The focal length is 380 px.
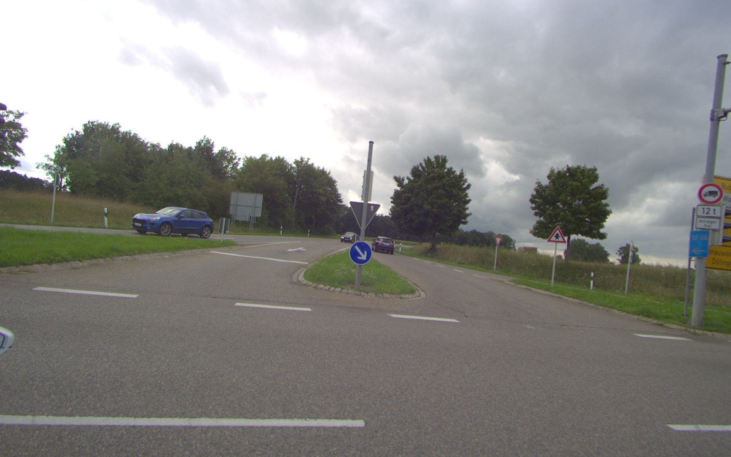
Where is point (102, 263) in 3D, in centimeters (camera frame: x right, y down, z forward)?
(-659, 60, 937)

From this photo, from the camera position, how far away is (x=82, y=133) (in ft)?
147

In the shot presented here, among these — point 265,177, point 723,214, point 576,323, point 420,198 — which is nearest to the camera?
point 576,323

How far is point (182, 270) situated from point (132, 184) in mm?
36808

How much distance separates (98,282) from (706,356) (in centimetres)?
1153

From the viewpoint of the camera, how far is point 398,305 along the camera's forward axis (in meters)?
8.40

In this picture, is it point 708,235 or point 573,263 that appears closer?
point 708,235

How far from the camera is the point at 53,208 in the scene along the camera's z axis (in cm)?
2408

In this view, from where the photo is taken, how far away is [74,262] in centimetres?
858

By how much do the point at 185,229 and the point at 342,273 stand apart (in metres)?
13.5

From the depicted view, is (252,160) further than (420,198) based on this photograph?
Yes

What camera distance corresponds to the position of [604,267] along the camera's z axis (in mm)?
28629

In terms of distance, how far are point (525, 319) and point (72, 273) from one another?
32.1ft

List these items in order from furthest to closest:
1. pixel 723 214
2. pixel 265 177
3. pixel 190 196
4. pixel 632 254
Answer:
1. pixel 265 177
2. pixel 190 196
3. pixel 632 254
4. pixel 723 214

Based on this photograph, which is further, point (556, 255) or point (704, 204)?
point (556, 255)

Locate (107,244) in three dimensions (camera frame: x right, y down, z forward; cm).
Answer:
(-805, 16, 1163)

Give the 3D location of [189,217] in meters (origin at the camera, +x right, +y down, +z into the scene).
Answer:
(-9.93, -1.14, 21.05)

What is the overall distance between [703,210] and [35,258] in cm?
1652

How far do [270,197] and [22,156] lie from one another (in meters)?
25.5

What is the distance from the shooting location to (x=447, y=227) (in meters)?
39.8

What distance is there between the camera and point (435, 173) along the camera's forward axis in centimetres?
4277

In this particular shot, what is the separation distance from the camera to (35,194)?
25320mm

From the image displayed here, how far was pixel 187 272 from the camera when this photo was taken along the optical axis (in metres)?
9.53
